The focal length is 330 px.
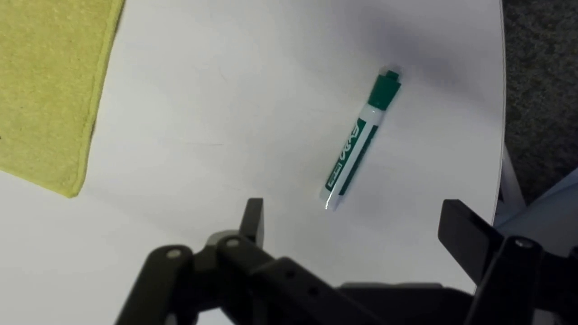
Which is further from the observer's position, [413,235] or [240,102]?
[413,235]

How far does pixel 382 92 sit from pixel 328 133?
5.3 centimetres

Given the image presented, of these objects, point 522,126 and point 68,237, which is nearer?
point 68,237

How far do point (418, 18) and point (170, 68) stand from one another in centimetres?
19.0

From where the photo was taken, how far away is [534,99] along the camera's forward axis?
0.999 meters

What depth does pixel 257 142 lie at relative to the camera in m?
0.278

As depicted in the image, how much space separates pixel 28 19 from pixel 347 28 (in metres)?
0.235

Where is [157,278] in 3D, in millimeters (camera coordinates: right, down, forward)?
(-38, 33, 95)

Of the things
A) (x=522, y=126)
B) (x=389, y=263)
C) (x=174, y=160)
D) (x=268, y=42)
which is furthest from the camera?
(x=522, y=126)

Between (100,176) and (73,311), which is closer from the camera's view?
(100,176)

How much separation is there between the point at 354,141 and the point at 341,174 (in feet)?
0.097

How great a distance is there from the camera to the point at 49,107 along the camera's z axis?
0.266 m

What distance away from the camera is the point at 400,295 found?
0.091m

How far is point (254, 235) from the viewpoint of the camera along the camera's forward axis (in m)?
0.121

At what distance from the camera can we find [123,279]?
12.89 inches

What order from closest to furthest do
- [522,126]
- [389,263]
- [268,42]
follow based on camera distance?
[268,42] → [389,263] → [522,126]

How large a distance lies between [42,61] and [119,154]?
0.288 ft

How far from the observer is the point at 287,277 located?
3.47 inches

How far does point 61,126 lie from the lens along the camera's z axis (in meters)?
0.271

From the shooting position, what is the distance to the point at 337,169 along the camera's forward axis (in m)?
0.276

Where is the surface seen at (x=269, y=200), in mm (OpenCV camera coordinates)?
(-19, 32, 297)

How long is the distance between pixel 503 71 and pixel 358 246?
18.7 cm

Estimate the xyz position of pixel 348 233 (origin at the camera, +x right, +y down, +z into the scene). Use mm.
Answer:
(54, 64, 307)
